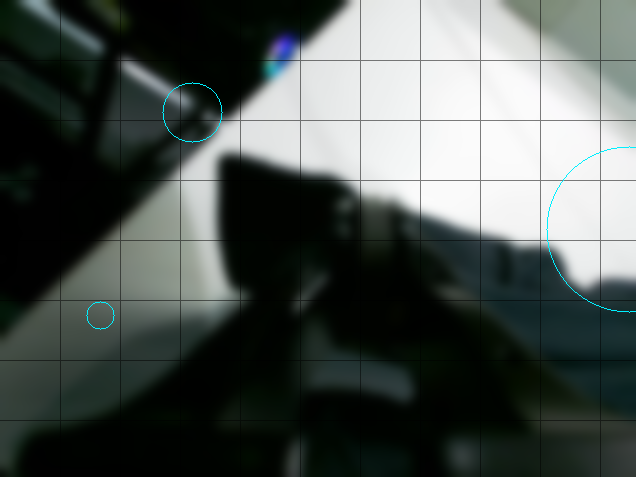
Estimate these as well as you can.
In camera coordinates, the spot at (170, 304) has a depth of 260 mm.
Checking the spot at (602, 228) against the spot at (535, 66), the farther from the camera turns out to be the spot at (535, 66).
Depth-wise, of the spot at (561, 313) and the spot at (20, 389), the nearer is the spot at (20, 389).
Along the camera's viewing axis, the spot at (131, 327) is 248 mm out.
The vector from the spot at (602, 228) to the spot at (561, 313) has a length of 188 mm.
